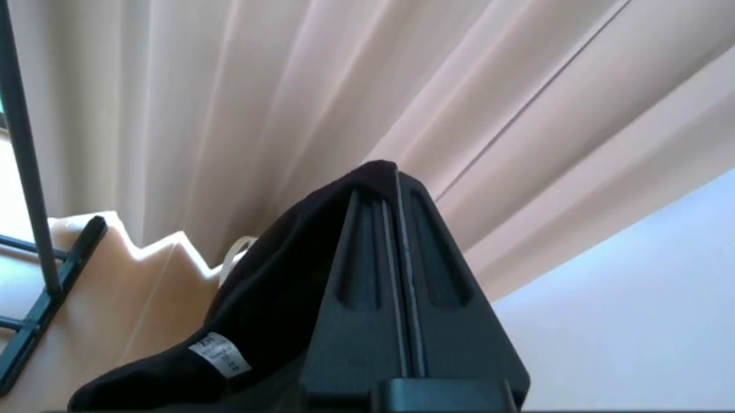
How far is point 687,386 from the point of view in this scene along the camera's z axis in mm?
635

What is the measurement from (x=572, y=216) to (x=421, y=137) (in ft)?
1.29

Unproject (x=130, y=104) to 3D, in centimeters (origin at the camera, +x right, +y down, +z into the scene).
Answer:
(-41.8, -18.0, 68.5)

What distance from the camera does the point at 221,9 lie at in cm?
58.2

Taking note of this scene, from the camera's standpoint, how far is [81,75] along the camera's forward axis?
0.65 m

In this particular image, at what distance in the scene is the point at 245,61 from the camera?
616 millimetres

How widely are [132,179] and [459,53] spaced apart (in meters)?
0.68

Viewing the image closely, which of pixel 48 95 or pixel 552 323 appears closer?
pixel 48 95

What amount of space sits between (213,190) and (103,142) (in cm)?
23.1

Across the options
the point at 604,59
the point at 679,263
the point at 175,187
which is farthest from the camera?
the point at 175,187

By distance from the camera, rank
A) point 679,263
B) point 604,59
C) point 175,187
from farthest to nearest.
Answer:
point 175,187 → point 679,263 → point 604,59

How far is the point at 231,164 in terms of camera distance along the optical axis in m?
0.75

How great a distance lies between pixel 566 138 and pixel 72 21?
0.81 m

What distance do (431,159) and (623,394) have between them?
21.23 inches

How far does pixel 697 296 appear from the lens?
665 millimetres

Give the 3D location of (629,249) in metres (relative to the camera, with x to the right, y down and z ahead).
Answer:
(0.518, 0.086, 0.798)

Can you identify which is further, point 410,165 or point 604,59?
point 410,165

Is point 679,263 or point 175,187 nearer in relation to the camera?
point 679,263

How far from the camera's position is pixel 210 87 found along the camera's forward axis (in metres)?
0.69

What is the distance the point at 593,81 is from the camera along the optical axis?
0.60 meters

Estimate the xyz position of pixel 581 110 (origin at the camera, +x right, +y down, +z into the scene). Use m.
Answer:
(0.345, -0.155, 0.646)

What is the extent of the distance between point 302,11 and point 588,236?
2.332 ft

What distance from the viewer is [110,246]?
3.121 ft
